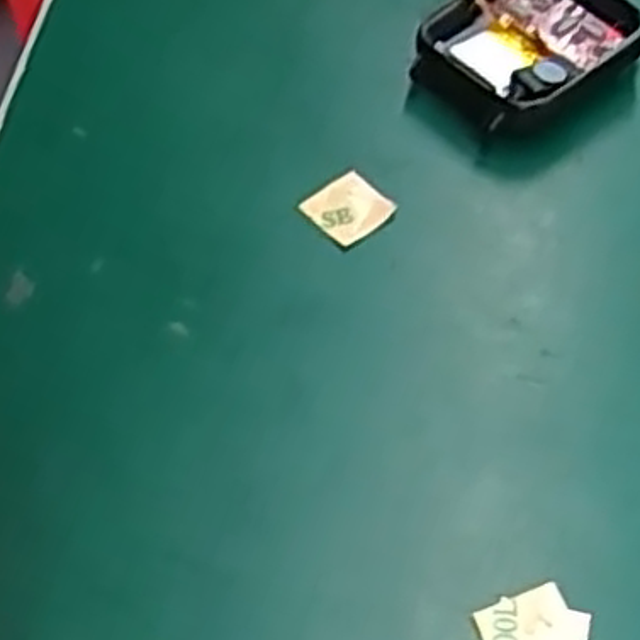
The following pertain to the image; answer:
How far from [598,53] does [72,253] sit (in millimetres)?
120

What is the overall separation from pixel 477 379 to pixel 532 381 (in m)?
0.010

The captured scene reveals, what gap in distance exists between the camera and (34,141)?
0.249m

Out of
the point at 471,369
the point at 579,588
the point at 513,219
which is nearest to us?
the point at 579,588

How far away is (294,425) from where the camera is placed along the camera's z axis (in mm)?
206

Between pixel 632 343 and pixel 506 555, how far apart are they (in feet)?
0.172

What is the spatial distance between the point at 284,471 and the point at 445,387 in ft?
0.113

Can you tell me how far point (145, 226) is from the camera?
0.234 m

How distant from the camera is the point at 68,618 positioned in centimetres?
18.1

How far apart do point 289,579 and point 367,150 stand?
0.101 metres

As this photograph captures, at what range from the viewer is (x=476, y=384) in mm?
209

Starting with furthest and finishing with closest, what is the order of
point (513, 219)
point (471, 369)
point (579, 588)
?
point (513, 219)
point (471, 369)
point (579, 588)

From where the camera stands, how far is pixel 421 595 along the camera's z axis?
18.5 centimetres

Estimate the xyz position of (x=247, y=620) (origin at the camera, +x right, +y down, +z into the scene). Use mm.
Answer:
(-12, 50, 182)

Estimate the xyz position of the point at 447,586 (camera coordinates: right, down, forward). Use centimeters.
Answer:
(2.1, 4.5, 18.5)

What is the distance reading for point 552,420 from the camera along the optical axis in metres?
0.205

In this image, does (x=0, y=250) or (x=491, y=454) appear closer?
(x=491, y=454)

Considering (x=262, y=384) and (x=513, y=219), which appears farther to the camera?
(x=513, y=219)

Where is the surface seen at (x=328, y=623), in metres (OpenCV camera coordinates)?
(0.001, 0.050, 0.182)

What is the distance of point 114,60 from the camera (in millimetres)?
267

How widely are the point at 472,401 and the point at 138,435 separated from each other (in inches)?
2.43

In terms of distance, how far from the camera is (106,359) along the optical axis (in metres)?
0.214

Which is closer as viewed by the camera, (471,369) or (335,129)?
(471,369)
